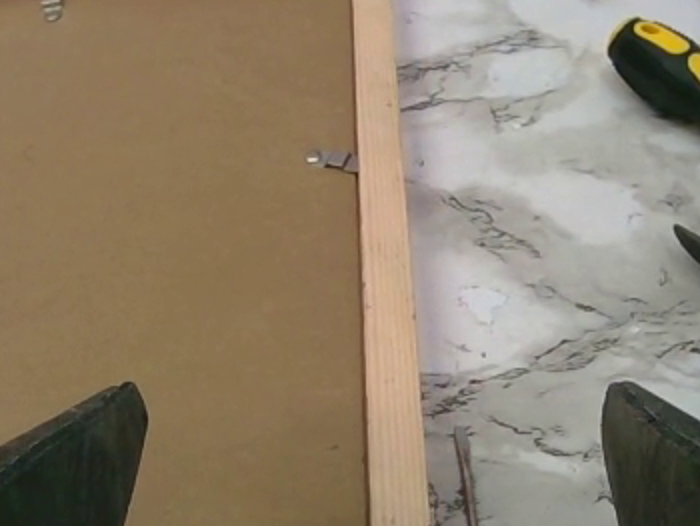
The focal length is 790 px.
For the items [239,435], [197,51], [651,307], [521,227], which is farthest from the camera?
[197,51]

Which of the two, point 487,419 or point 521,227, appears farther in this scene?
point 521,227

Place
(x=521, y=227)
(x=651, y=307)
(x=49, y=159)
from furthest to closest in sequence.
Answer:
(x=49, y=159)
(x=521, y=227)
(x=651, y=307)

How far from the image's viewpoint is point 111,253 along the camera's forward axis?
265 millimetres

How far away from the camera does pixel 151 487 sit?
216mm

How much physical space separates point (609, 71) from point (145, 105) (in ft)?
0.599

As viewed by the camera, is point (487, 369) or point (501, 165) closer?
point (487, 369)

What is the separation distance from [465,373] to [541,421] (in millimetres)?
27

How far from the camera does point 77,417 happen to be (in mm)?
129

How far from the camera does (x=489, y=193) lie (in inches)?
11.02

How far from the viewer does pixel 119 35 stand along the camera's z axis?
333 millimetres

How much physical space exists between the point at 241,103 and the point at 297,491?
0.155 m

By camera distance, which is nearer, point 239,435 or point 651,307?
point 239,435

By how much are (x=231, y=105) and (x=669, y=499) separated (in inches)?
9.22

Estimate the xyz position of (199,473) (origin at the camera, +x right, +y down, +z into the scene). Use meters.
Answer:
(-0.041, 0.058, 0.217)

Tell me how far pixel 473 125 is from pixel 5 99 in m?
0.182

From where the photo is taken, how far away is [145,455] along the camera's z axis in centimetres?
22.1

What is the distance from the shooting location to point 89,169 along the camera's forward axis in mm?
289

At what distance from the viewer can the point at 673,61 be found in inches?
10.94

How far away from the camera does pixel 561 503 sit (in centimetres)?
21.1

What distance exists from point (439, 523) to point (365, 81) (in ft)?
0.541

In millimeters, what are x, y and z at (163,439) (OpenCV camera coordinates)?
(-53, 50, 224)

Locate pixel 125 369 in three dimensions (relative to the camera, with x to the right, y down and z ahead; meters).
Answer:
(-0.067, 0.032, 0.239)
